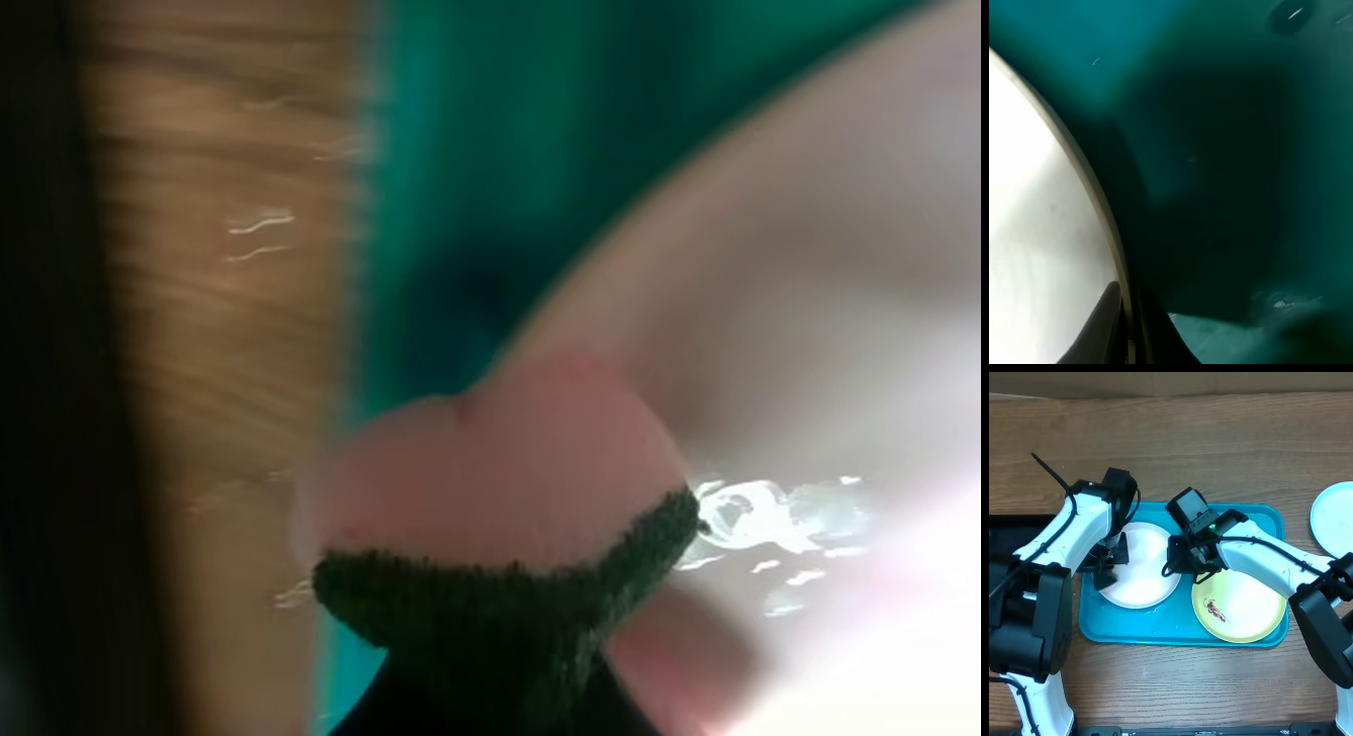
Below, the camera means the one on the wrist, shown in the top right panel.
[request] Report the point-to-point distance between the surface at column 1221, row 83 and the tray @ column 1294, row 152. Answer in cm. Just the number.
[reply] 2.4
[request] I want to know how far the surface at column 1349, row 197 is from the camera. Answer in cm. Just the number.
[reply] 8.4
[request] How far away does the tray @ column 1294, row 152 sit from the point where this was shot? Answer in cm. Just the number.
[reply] 8.3
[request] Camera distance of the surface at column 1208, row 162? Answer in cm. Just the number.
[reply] 8.7
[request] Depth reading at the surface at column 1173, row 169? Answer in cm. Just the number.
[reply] 8.9
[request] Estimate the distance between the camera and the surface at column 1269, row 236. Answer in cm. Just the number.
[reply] 9.0
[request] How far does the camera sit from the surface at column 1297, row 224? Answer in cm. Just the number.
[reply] 8.7
